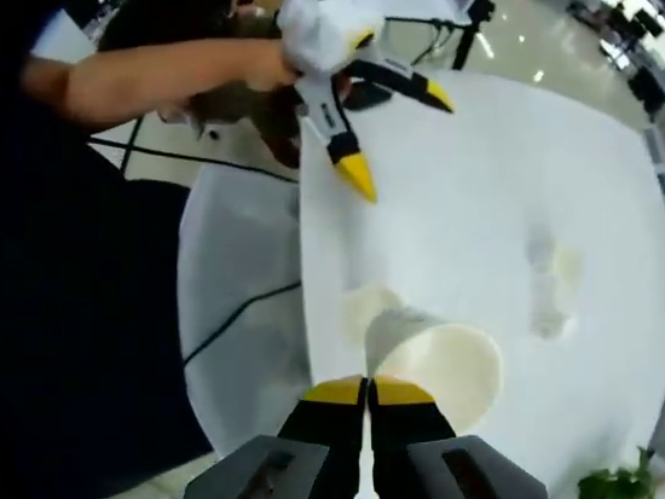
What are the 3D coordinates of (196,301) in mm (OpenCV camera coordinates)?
(-162, 58, 269)

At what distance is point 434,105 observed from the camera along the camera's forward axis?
24.9 cm

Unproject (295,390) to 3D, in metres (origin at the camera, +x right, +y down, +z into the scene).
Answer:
(-0.064, 0.221, 0.358)

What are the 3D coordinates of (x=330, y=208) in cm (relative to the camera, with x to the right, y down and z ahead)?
(-0.3, -6.5, 40.4)

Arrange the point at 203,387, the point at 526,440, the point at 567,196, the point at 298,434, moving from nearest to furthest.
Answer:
the point at 298,434, the point at 203,387, the point at 526,440, the point at 567,196

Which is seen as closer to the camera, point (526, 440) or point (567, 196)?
point (526, 440)

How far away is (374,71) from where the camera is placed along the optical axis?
0.730ft

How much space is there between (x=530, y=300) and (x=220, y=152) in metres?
1.600

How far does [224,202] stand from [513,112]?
1.899 feet

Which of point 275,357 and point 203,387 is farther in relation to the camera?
point 275,357

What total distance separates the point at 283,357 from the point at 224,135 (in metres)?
1.481

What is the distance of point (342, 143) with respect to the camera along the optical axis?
0.669 feet

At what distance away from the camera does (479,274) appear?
0.354 metres

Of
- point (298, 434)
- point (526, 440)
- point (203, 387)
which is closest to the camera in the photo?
point (298, 434)

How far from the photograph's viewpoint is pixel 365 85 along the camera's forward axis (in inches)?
16.19

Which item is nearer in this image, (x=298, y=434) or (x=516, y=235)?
(x=298, y=434)

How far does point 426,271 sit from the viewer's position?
0.367 meters

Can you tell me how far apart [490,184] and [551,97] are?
0.410 meters

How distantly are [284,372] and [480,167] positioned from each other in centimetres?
47.4

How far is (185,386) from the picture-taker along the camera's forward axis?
9.22 inches

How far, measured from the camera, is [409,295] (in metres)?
0.365

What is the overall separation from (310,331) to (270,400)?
4.90 inches

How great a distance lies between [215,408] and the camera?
0.820ft
